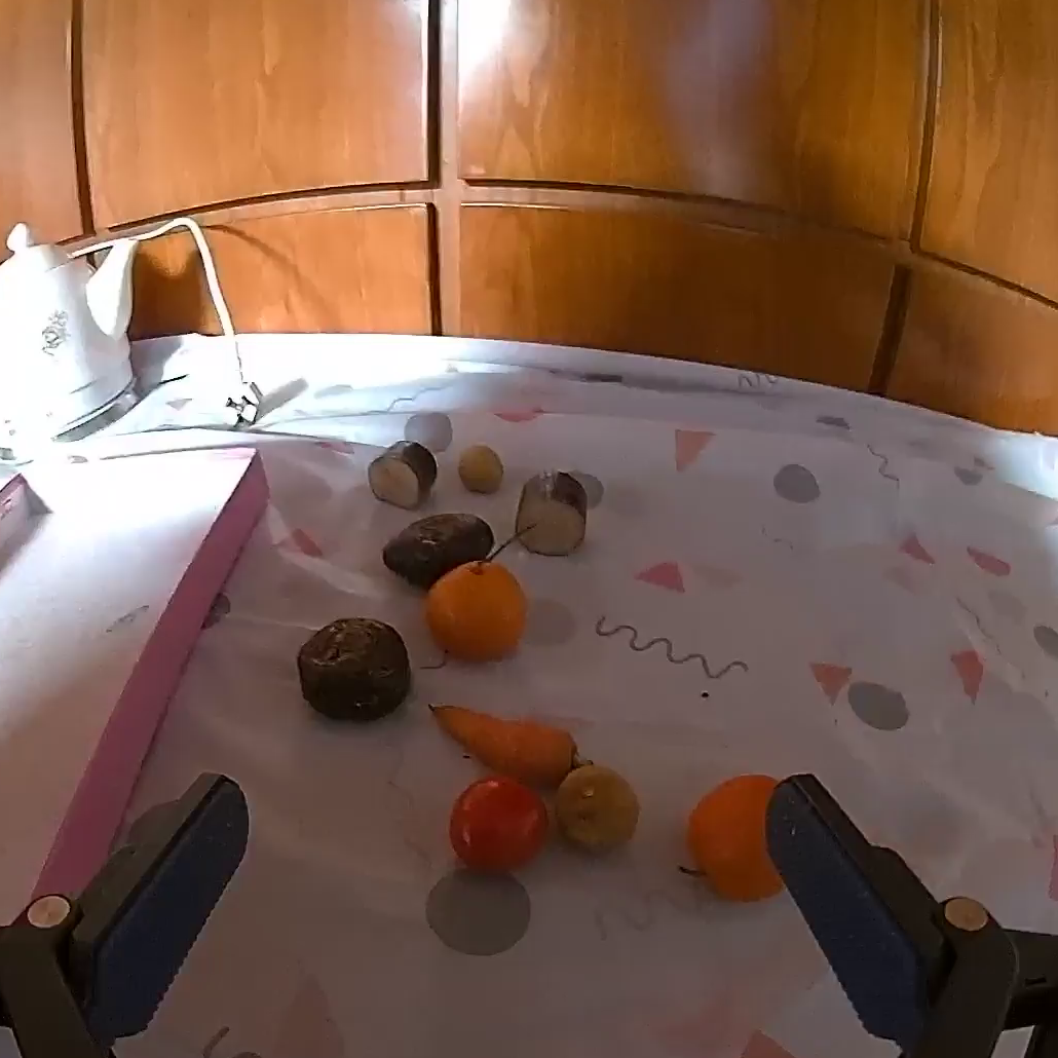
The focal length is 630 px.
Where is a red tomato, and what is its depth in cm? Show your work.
Position in the image: (498, 821)
Opposite edges: (449, 824), (548, 824)
Size in the image = 548 - 449 = 99 px
Physical size ≈ 2.9 cm
Distance = focal length * physical size / size in the image = 630 * 2.9 / 99 = 18.5 cm
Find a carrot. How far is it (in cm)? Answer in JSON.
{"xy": [527, 751], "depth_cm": 20.4}
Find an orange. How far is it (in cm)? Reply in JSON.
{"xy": [726, 821], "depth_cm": 16.5}
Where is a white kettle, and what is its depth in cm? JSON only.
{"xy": [47, 334], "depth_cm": 37.3}
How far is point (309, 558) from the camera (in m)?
0.301
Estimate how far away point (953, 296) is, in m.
0.399
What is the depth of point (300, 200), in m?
0.447
